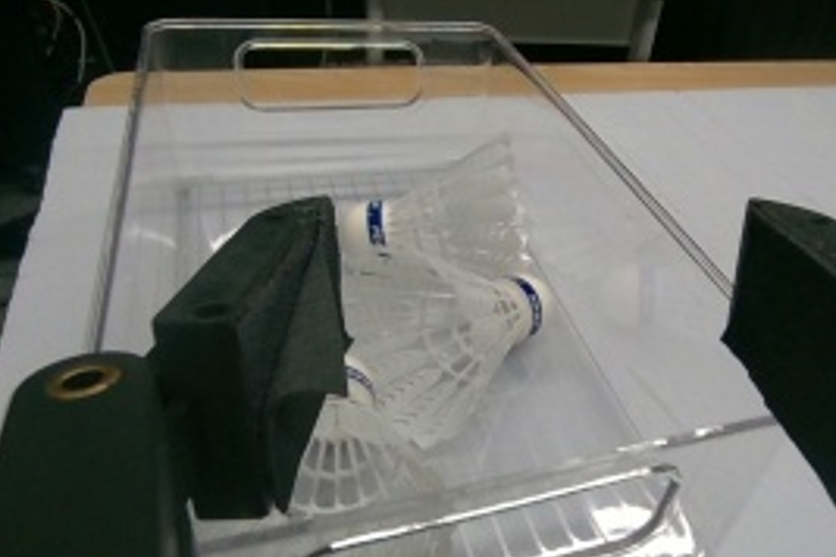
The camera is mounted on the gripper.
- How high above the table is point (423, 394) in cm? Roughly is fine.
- 2 cm.
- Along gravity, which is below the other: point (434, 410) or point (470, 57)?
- Point (434, 410).
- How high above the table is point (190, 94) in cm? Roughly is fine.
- 4 cm.
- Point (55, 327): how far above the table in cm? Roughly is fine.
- 0 cm.
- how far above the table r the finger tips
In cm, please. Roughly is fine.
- 13 cm.
